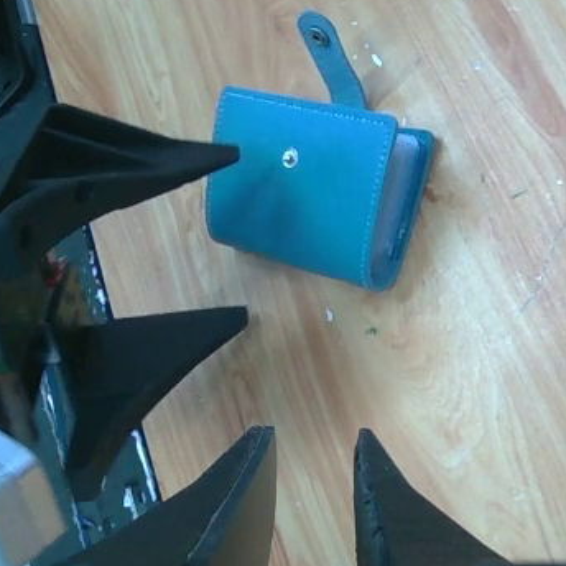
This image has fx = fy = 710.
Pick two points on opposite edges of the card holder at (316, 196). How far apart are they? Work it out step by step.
Physical size ≈ 10.6 cm
Opposite edges: (217, 114), (427, 176)
Size in pixels = √((427 − 217)² + (176 − 114)²) = 219 px
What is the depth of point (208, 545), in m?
0.09
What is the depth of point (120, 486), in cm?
40.8
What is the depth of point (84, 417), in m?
0.30
